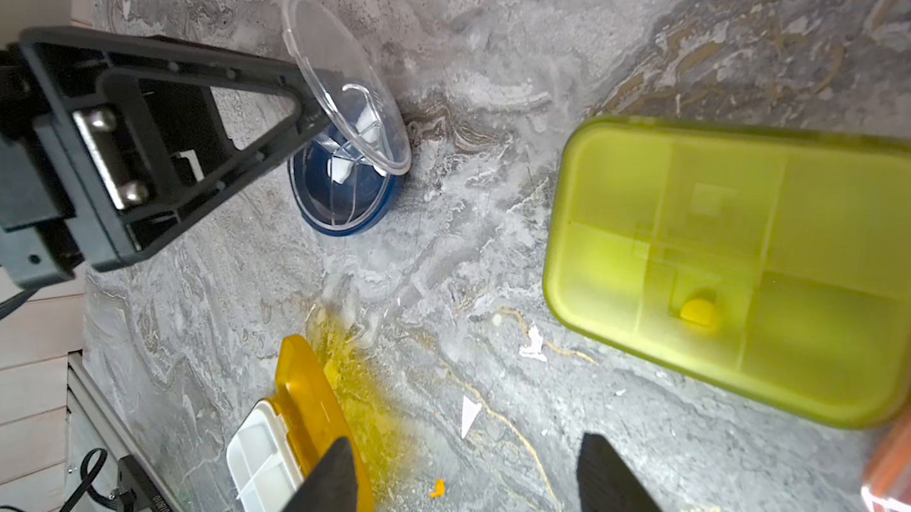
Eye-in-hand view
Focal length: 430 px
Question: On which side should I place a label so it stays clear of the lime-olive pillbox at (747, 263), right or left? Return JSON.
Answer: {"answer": "left"}

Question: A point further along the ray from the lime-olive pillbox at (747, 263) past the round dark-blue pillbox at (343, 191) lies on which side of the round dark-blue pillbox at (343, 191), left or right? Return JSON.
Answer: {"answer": "left"}

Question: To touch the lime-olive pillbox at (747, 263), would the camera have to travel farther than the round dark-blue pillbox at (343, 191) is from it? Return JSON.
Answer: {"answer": "no"}

